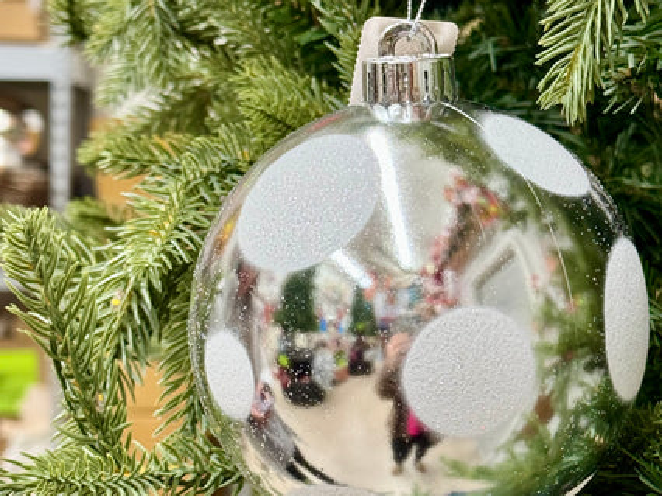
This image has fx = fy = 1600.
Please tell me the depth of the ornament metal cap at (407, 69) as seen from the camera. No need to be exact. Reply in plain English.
Measured from the camera, the ornament metal cap at (407, 69) is 30 centimeters away.

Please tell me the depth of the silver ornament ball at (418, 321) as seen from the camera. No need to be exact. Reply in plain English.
Measured from the camera, the silver ornament ball at (418, 321) is 27 centimeters away.

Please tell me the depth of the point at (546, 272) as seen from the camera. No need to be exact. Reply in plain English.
Measured from the camera, the point at (546, 272) is 28 centimeters away.

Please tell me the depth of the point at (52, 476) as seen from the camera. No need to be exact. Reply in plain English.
Measured from the camera, the point at (52, 476) is 32 centimeters away.

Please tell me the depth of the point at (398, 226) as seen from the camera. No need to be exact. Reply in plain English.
Measured from the camera, the point at (398, 226) is 28 centimeters away.

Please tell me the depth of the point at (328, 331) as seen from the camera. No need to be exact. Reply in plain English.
Measured from the camera, the point at (328, 331) is 27 centimeters away.

